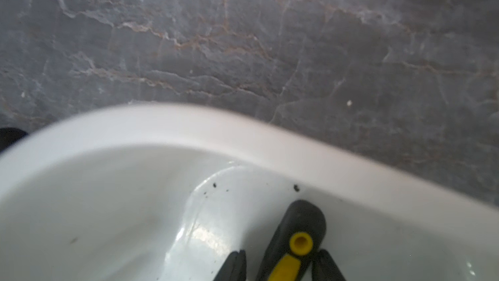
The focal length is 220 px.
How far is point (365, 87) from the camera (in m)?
0.093
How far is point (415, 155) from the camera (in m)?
0.092
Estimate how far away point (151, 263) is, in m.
0.095
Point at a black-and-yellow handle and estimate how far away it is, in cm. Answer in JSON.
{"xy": [294, 244], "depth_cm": 7.9}
